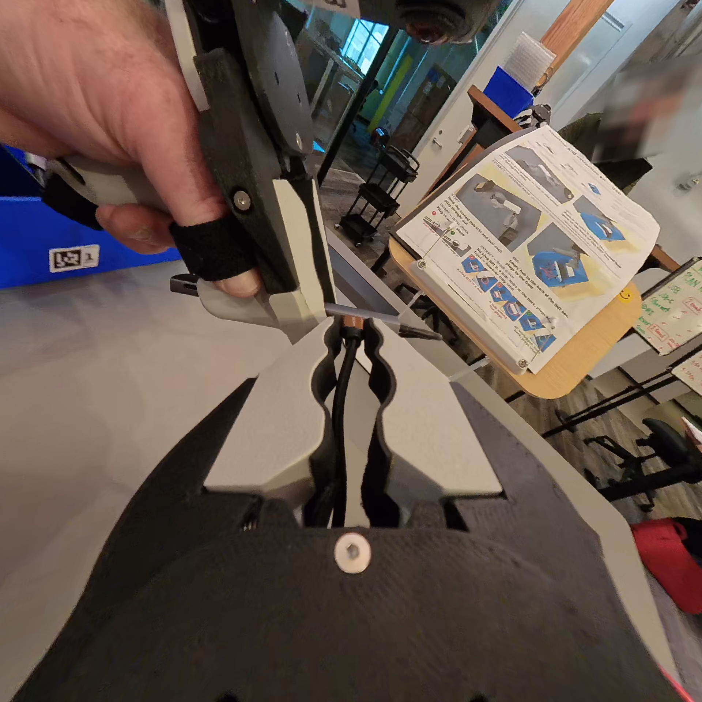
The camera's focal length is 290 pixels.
- How distant is the surface at (458, 294) from the surface at (621, 45) in centimeters?
= 409
- I'm wondering how far the surface at (295, 114) is from the surface at (185, 474). Measure in centimeters.
= 14
- How far away does the surface at (458, 294) sit from the point where this was shot in centimeters?
= 41
- I'm trying to figure out if the surface at (192, 246) or the surface at (684, 460) is closer to the camera. Which?
= surface at (192, 246)
- Any idea how far the surface at (396, 270) is from the surface at (192, 246) in centimeters?
= 284
- Guess how far the surface at (185, 474) is from the lens. Measure in centimeters.
= 7
